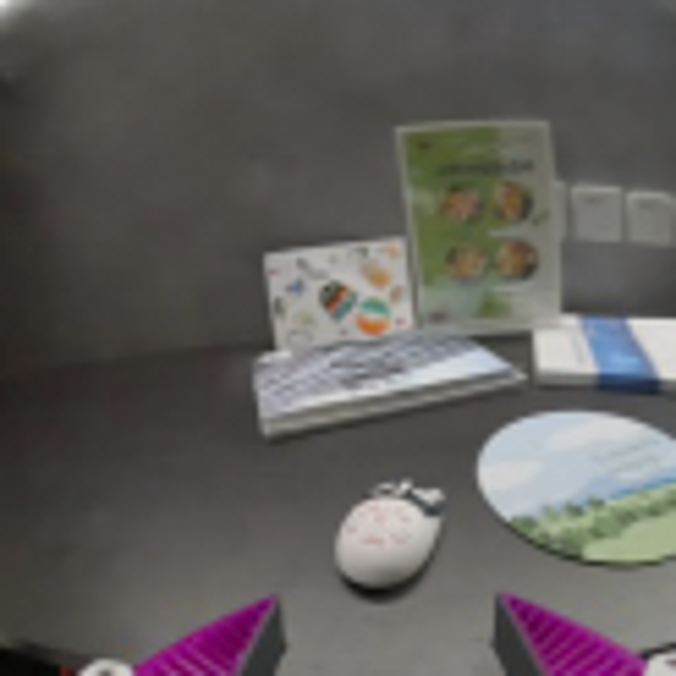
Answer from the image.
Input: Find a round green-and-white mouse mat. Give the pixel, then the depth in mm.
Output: <601, 486>, 340 mm
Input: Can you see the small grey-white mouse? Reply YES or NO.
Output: YES.
